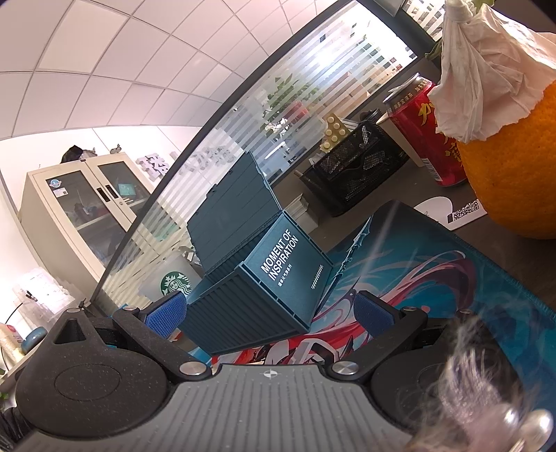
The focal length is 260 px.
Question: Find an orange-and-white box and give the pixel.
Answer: I can't find the orange-and-white box in this picture.

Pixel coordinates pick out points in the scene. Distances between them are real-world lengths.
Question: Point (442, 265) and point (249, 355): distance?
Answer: ~24.2 cm

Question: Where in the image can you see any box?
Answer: (263, 279)

